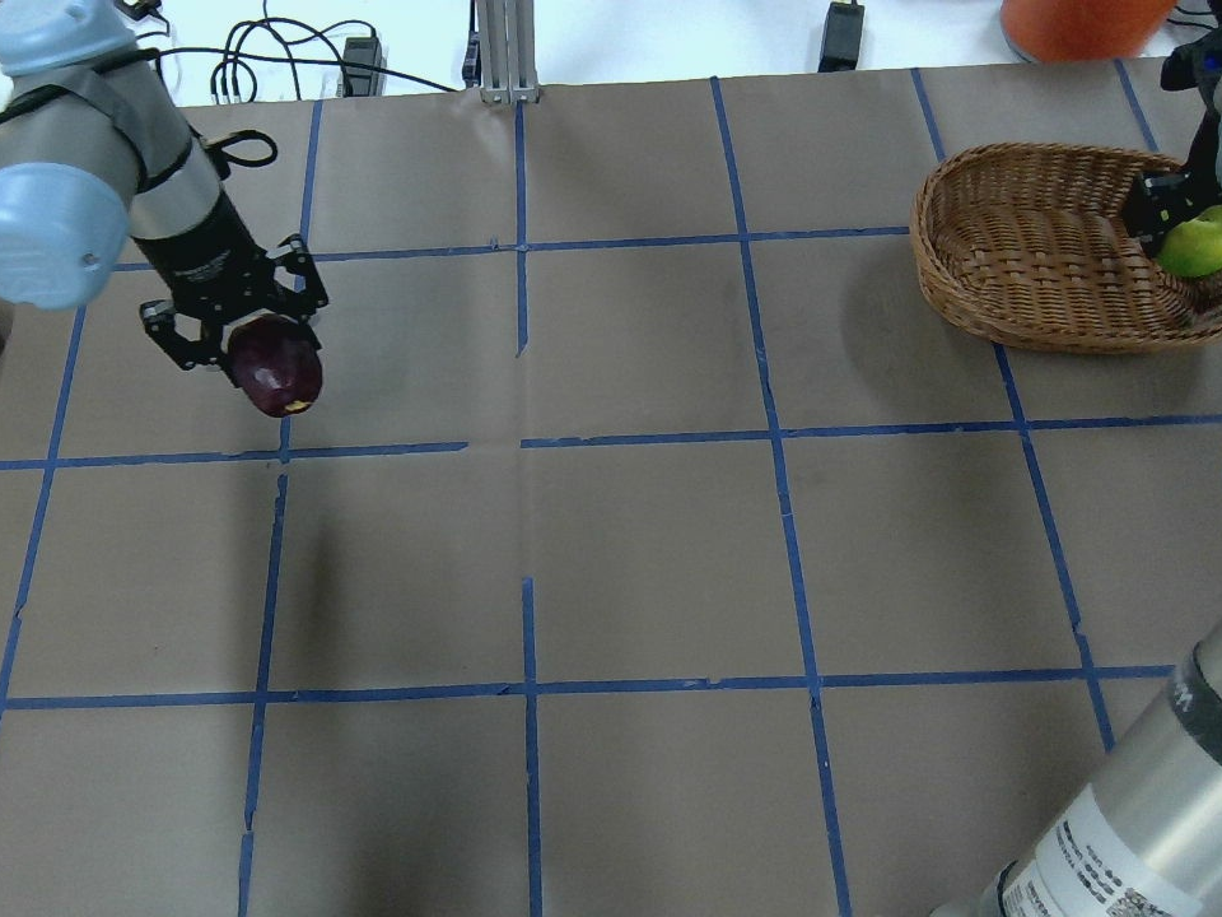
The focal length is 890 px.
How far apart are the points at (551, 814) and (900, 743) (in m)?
0.300
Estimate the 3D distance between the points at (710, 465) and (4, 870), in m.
0.717
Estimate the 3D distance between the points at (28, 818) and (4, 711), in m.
0.098
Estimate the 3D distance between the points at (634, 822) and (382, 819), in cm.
21.1
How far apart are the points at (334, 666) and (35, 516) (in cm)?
34.4
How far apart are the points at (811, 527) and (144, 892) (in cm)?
66.2
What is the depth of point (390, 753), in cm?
77.0
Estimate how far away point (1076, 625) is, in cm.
78.4
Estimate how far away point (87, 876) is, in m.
0.743
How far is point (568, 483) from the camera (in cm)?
86.7
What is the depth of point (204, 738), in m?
0.781
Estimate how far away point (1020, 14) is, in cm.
113.2
